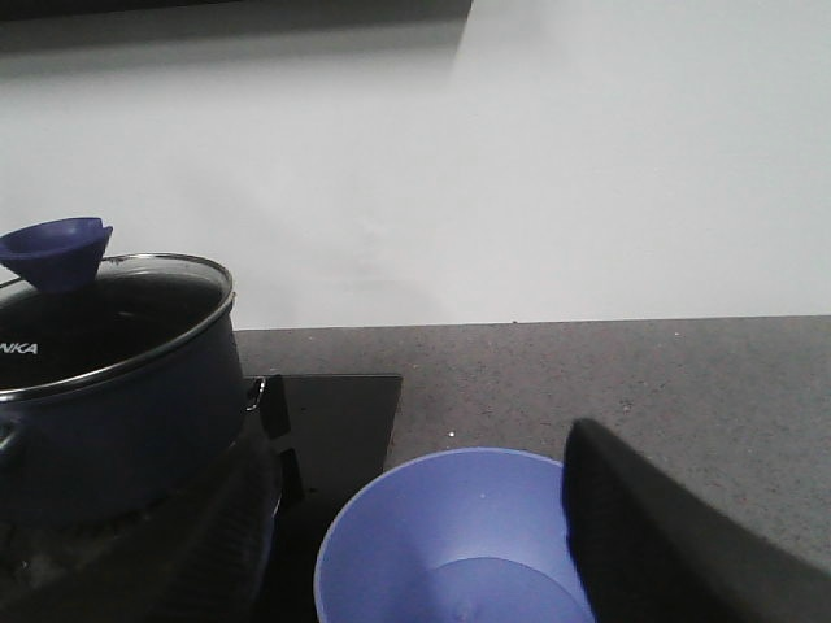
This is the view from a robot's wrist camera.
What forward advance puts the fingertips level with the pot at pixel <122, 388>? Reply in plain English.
The remaining forward travel before the fingers are even with the pot at pixel <122, 388> is 6.8 inches.
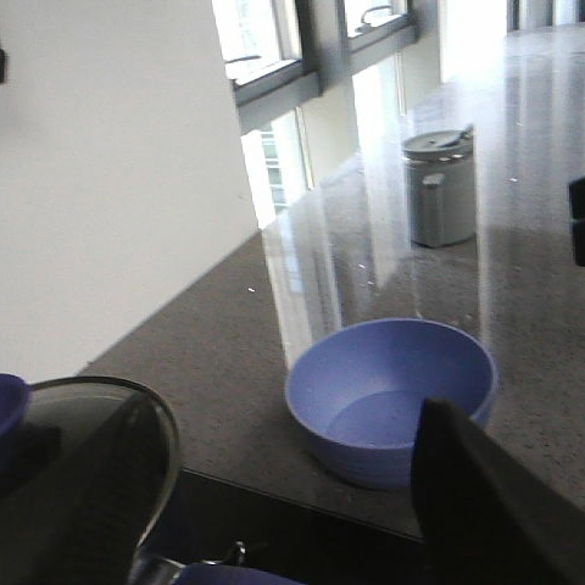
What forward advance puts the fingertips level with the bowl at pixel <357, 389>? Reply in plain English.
The remaining forward travel before the fingers are even with the bowl at pixel <357, 389> is 12.5 inches.
